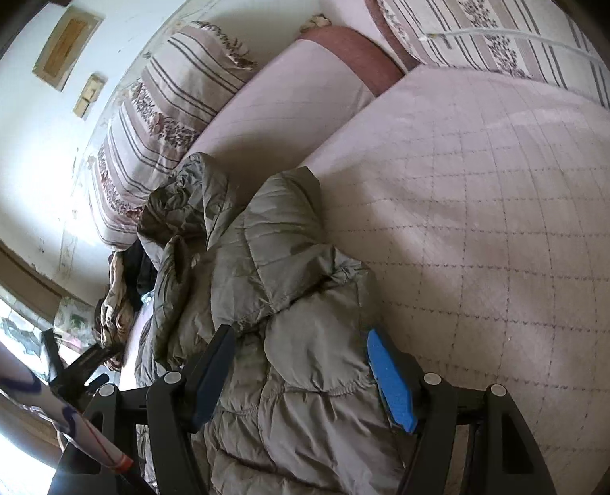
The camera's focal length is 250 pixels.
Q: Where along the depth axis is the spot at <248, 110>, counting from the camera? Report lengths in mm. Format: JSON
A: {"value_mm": 469}
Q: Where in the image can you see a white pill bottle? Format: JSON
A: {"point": null}
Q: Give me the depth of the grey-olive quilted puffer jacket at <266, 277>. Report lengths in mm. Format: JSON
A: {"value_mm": 209}
